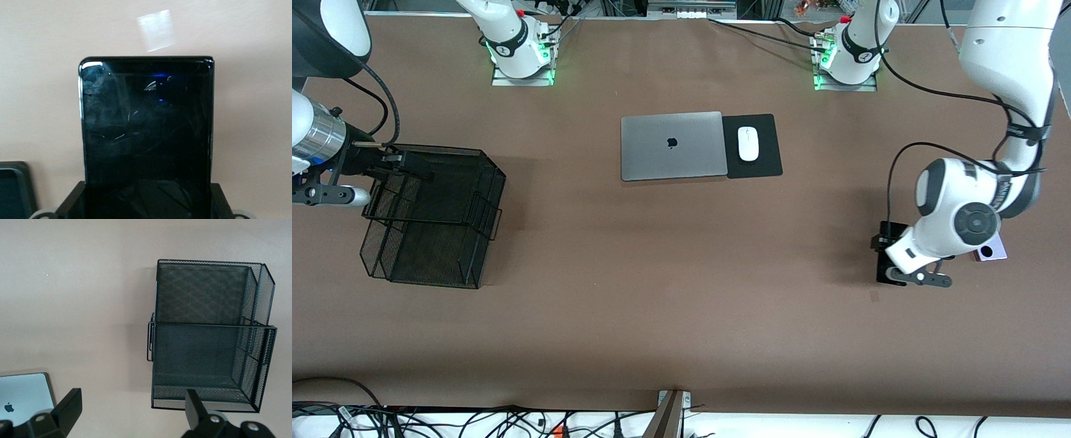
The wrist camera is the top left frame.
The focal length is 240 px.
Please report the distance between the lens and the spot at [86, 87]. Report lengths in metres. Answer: ~0.125 m
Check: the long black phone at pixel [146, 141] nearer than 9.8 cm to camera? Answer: no
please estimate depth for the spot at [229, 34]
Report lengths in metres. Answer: ~0.195 m
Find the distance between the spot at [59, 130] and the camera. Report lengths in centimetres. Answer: ~24.7 cm
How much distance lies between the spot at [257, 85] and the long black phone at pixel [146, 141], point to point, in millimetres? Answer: ~128 mm
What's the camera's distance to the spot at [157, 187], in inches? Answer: ~5.2 in
